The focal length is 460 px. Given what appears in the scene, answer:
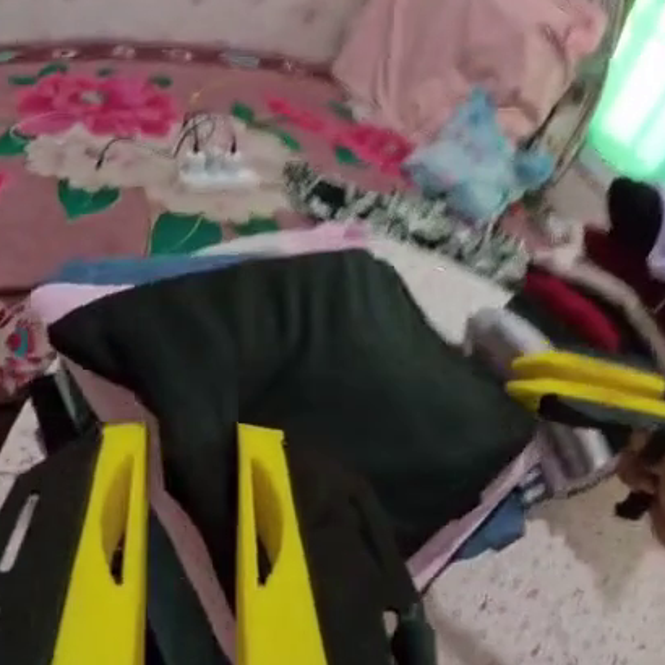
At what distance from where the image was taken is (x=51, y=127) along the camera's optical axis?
103.0cm

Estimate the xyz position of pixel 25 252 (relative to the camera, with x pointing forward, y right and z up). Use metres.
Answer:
(0.726, -0.556, 0.178)

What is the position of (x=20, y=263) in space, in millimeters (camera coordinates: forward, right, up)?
(705, -553, 153)

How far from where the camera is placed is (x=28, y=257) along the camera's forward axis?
0.72 meters

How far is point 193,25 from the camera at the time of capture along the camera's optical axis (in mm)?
1702

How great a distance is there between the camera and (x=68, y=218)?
0.83 meters

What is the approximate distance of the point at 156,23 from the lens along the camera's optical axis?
161.2cm

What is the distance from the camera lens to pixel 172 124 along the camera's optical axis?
48.70 inches

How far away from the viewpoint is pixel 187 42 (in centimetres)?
175.1

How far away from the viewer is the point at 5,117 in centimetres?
100.0

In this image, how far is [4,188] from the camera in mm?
814
